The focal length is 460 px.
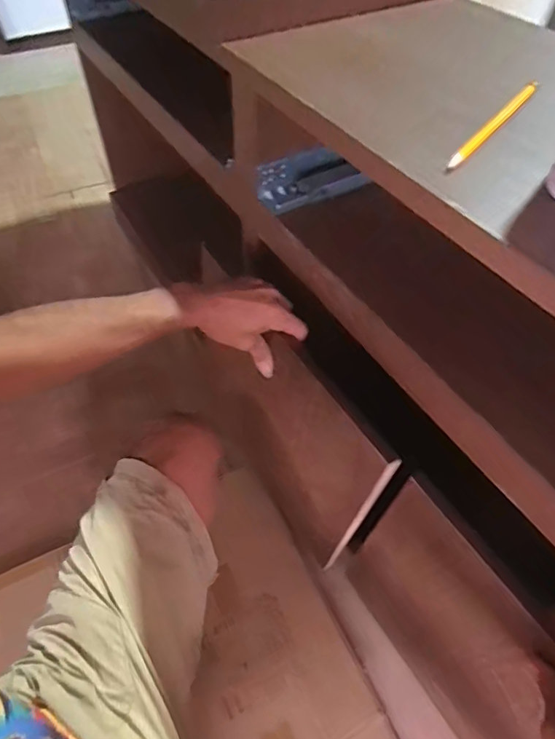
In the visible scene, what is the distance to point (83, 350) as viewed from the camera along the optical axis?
0.43 metres

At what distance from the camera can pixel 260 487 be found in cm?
79.0

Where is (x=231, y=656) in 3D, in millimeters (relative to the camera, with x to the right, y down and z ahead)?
(-72, 444, 724)

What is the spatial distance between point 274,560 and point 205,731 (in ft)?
0.82

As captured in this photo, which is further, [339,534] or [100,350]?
[339,534]

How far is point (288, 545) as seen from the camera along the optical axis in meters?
0.78

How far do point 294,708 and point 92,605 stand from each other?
391 mm

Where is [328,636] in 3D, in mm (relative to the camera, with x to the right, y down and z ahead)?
(78, 414, 724)

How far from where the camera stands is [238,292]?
1.695 ft

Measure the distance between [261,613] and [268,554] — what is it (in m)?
0.09

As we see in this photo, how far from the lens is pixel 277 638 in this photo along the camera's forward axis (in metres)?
0.73

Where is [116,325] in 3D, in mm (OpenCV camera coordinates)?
(-155, -42, 443)

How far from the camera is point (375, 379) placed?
28.13 inches

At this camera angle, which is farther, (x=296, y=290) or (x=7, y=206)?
(x=7, y=206)

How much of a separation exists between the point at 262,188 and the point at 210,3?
0.21m

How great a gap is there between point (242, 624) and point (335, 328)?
49.3 centimetres

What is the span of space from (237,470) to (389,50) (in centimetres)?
63.1

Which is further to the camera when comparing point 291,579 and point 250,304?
point 291,579

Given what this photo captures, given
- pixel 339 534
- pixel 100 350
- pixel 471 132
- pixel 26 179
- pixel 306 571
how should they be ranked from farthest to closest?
pixel 26 179 > pixel 306 571 > pixel 471 132 > pixel 339 534 > pixel 100 350

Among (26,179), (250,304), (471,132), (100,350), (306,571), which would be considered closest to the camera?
(100,350)

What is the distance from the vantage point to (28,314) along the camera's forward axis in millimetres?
412

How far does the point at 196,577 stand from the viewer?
0.55 m

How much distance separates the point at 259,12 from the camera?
1.400 ft
